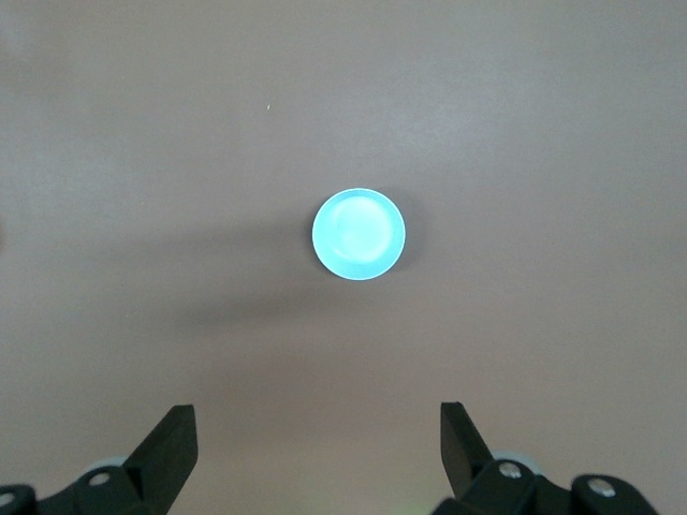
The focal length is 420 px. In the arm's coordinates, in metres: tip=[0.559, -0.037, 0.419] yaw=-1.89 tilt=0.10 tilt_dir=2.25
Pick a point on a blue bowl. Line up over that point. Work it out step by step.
Blue bowl: pixel (359, 227)
Where the gripper would land: (351, 241)
Offset right in the image: about 0.010 m
Offset up in the image: about 0.018 m
Image right, in the arm's axes = (cos(yaw), sin(yaw)) = (cos(-1.89), sin(-1.89)) = (-0.314, -0.949)
Image up, in the arm's axes = (-sin(yaw), cos(yaw)) = (0.949, -0.314)
Move = offset right * image right + offset up * image up = 0.010 * (-0.314, -0.949) + 0.018 * (0.949, -0.314) = (0.014, -0.015) m
New position = tip + move = (0.559, -0.037) + (0.014, -0.015) = (0.573, -0.052) m
Length of the move = sqrt(0.014^2 + (-0.015)^2) = 0.021 m
Already lined up (within 0.02 m)? 0.021 >= 0.02, so no
